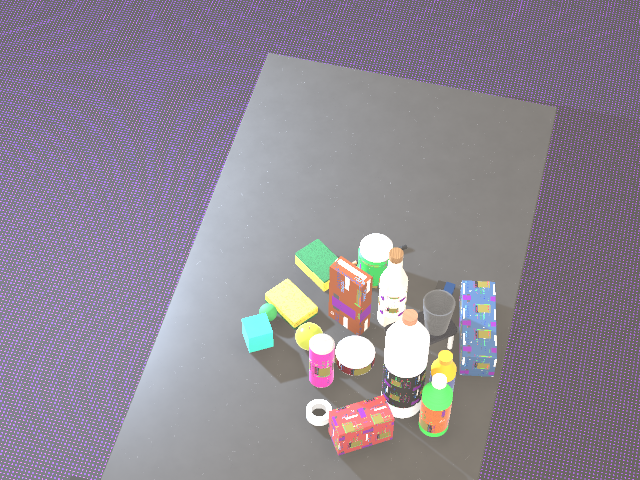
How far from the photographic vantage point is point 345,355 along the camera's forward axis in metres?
3.087

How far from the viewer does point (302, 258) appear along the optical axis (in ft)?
10.636

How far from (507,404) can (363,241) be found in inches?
32.93

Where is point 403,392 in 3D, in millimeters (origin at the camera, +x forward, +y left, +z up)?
(2954, -170, -310)

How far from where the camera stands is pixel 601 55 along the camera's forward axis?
15.049ft

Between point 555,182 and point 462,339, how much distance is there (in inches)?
51.47

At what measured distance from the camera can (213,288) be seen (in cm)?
323.5

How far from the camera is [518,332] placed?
392.8 centimetres

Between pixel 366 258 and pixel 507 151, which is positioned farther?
pixel 507 151

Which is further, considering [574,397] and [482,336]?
[574,397]

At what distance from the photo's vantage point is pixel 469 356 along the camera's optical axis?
304.3 cm

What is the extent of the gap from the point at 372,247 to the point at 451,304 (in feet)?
0.769

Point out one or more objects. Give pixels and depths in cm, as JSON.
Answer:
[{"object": "sponge", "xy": [291, 303], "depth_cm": 318.0}]

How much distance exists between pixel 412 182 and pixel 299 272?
1.236ft

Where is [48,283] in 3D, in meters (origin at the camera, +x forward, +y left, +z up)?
(4.013, 0.750, -0.120)

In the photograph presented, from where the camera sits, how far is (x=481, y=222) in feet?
11.025

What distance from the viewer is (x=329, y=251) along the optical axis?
325.5 cm

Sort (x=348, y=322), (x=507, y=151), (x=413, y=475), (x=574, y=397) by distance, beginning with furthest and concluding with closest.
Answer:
(x=574, y=397) > (x=507, y=151) > (x=348, y=322) > (x=413, y=475)
